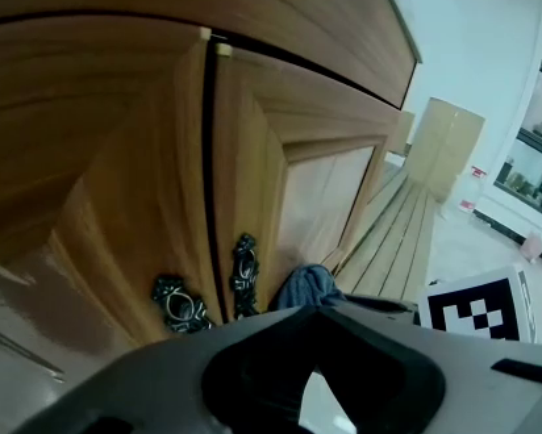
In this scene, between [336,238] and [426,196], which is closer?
[336,238]

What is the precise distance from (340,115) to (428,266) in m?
1.084

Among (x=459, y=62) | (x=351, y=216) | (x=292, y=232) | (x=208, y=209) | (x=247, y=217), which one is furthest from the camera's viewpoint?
(x=459, y=62)

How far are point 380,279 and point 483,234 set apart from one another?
1.577 m

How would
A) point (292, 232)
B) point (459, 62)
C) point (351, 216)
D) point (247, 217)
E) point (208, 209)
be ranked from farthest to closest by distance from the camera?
point (459, 62) > point (351, 216) > point (292, 232) > point (247, 217) > point (208, 209)

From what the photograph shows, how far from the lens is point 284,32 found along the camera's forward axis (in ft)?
0.185

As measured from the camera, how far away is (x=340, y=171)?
0.567 feet

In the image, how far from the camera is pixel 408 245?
89.3 cm

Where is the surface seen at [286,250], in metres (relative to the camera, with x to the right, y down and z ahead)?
(0.012, 0.029, 0.170)

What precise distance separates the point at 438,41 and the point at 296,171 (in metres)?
2.557

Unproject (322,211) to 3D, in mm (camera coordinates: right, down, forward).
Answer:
(50, -6, 188)

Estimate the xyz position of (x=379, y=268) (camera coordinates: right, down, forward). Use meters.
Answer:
(0.449, 0.228, 0.740)

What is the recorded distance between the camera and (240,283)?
11.5cm

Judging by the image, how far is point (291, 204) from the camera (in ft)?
0.442

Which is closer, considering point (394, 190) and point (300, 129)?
point (300, 129)

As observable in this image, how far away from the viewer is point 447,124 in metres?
1.358

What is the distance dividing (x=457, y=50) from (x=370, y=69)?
8.025ft

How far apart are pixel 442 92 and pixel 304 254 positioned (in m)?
2.351

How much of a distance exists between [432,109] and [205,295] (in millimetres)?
2390

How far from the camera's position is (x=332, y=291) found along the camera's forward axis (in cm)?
21.1

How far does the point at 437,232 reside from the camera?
3.541 feet

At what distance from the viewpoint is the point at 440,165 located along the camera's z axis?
1.534 m

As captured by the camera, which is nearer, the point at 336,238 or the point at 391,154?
the point at 336,238
